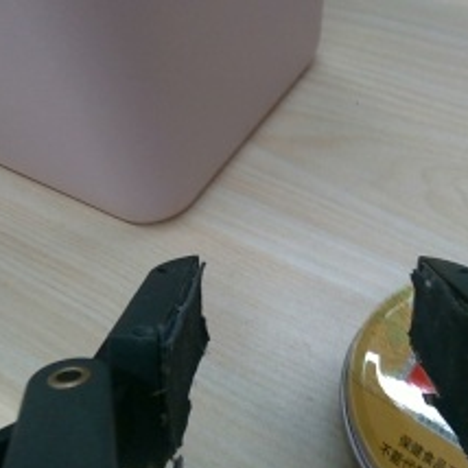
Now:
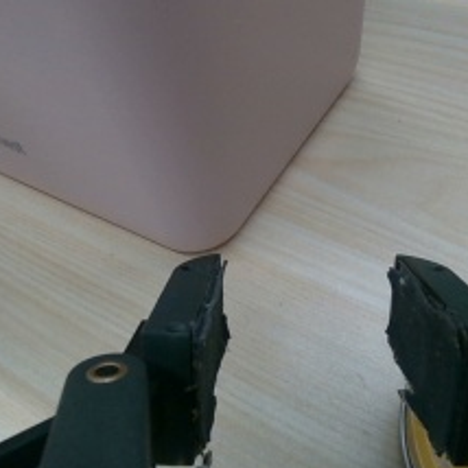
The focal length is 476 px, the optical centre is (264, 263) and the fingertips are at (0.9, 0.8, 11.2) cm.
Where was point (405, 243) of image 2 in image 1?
[358, 219]
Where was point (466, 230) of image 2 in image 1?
[417, 207]
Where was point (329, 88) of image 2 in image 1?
[288, 72]
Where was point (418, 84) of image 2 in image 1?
[377, 69]
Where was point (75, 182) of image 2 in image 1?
[23, 148]
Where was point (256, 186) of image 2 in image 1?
[211, 159]
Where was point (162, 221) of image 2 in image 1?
[115, 194]
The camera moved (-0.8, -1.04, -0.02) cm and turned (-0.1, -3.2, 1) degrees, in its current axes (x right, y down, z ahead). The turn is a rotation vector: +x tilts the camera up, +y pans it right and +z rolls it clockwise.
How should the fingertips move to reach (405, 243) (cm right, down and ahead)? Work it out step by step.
Match in image 1: (358, 219)
Lens distortion: small
Corrected for the turn = (358, 219) rotated by (0.1, 3.2, -1) degrees = (385, 216)
Shift in y = 216 - 243 = -27 px
Pixels from centre = 216 - 263 = -47 px
Depth = (focal length × move down - pixels from centre × move ahead) / shift = (476 × (-1.04) - (-47) × (-0.02)) / (-27) = (-495.04 - 0.94) / (-27) = -495.98 / (-27) = 18.4 cm
Right of the camera = (x - centre x) × depth / focal length = (405 - 264) × 18.4 / 476 = 5.5 cm
Down from the camera = (y - centre y) × depth / focal length = (243 - 263) × 18.4 / 476 = -0.8 cm
Offset = (right, down, depth) - fingertips = (5.5, -0.8, 18.4) - (0.9, 0.8, 11.2) = (4.6, -1.6, 7.2) cm
Between the fingers? no
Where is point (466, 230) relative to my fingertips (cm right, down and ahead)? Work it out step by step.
Match in image 1: (417, 207)
Lens distortion: small
Corrected for the turn = (417, 207) rotated by (0.1, 3.2, -1) degrees = (446, 202)
Shift in y = 202 - 230 = -28 px
Pixels from centre = 202 - 263 = -61 px
Depth = (focal length × move down - pixels from centre × move ahead) / shift = (476 × (-1.04) - (-61) × (-0.02)) / (-28) = (-495.04 - 1.22) / (-28) = -496.26 / (-28) = 17.7 cm
Right of the camera = (x - centre x) × depth / focal length = (466 - 264) × 17.7 / 476 = 7.5 cm
Down from the camera = (y - centre y) × depth / focal length = (230 - 263) × 17.7 / 476 = -1.2 cm
Offset = (right, down, depth) - fingertips = (7.5, -1.2, 17.7) - (0.9, 0.8, 11.2) = (6.6, -2.0, 6.5) cm
Between the fingers? no
